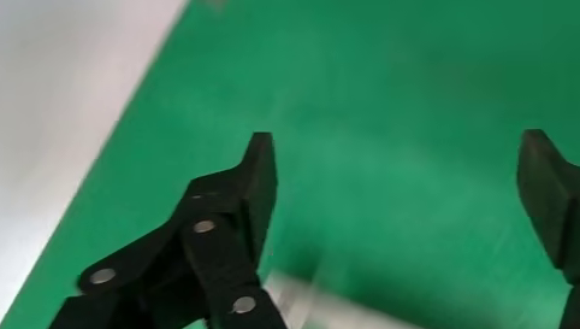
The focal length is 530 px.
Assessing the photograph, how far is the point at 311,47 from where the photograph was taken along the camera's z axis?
1.096 ft

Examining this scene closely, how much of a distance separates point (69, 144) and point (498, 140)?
306 mm

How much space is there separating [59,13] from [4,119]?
0.113 m

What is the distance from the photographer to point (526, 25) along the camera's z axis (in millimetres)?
322

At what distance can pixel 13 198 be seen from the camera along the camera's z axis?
39.6 cm

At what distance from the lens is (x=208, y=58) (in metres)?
0.337

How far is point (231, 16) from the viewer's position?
35.2 cm

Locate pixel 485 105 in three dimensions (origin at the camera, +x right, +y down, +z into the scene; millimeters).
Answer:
(118, -35, 301)

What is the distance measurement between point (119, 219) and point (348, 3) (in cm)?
19.5

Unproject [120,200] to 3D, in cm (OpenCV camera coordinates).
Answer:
(-8.9, 1.9, 29.8)

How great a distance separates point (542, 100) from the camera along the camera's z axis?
299 mm

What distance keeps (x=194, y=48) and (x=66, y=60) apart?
164 millimetres

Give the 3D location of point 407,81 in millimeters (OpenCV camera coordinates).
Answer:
(72, -51, 314)

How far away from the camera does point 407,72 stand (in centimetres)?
31.7

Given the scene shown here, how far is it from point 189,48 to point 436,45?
0.519 ft

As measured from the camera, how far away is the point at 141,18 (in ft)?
1.537

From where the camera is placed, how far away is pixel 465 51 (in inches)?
12.57
